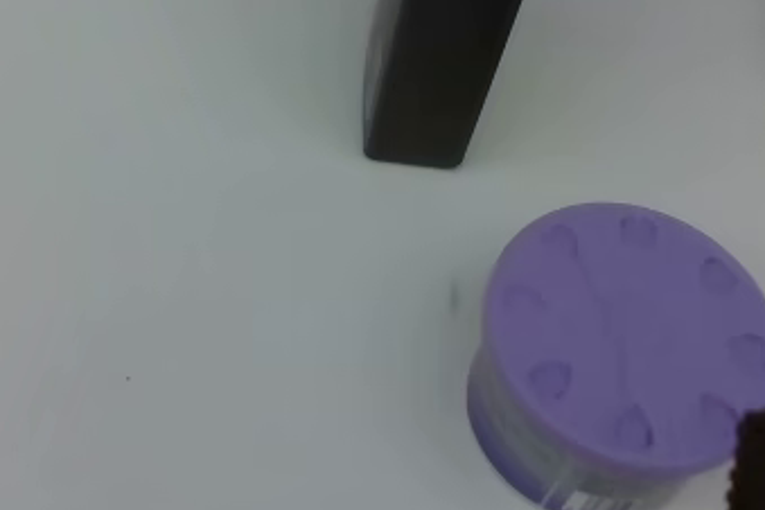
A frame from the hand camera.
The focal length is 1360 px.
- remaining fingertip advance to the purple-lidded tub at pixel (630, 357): 19.3 cm
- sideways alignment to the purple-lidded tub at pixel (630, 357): right: 9.0 cm
